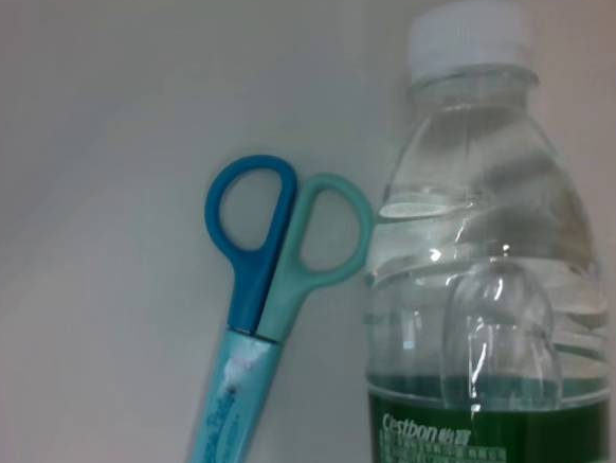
Compute the depth of the point at (80, 386) in camera coordinates.
about 21.0 centimetres
Measure the straight-line distance from the point at (361, 61) to the point at (446, 129).
about 3.5 centimetres
From the camera, how far is the point at (32, 171)?
about 21.6 centimetres
